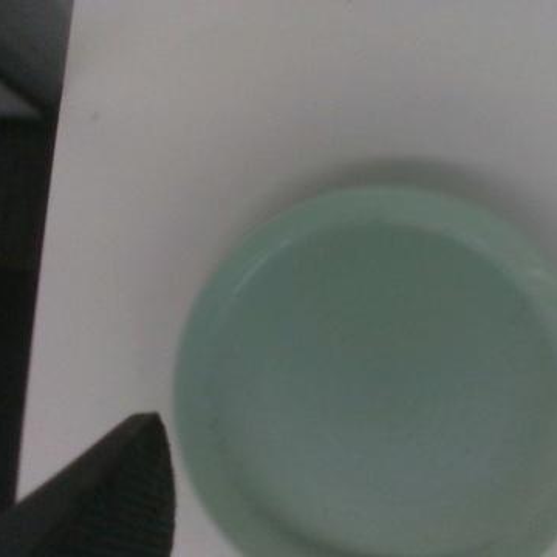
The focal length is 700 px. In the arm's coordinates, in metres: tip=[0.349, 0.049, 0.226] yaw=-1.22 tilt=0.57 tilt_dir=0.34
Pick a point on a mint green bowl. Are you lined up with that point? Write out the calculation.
Mint green bowl: at (384, 372)
Going straight down, the gripper lands at: (382, 425)
Error right in the picture ≈ 0.001 m
Error up in the picture ≈ 0.024 m
Picture right, in the arm's axes = (cos(yaw), sin(yaw)) = (cos(-1.22), sin(-1.22)) = (0.344, -0.939)
Picture up, in the arm's axes = (-sin(yaw), cos(yaw)) = (0.939, 0.344)
Move = error right · picture right + error up · picture up = 0.001 · (0.344, -0.939) + 0.024 · (0.939, 0.344) = (0.023, 0.007) m
New position = tip + move = (0.349, 0.049) + (0.023, 0.007) = (0.372, 0.056) m
Distance to move = √(0.023² + 0.007²) = 0.024 m
Lined up (within 0.02 m)? 0.024 ≥ 0.02, so no
